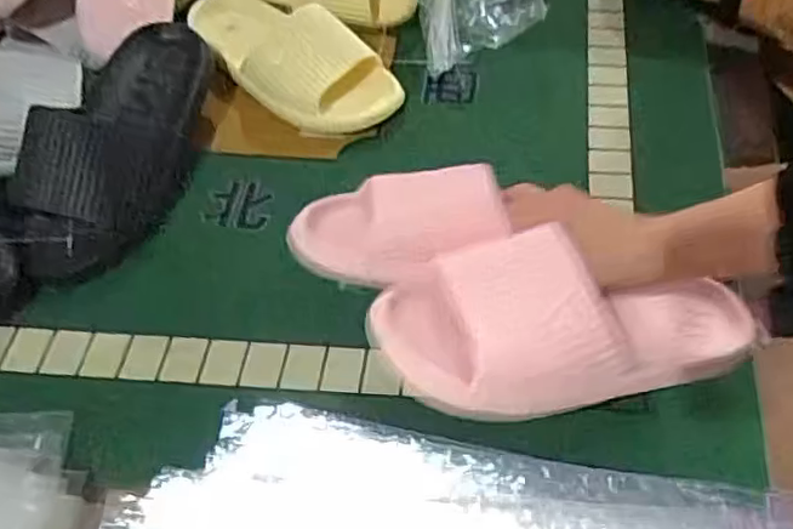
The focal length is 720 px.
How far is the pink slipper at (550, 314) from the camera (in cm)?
45.4
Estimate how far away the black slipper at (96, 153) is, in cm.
63.4
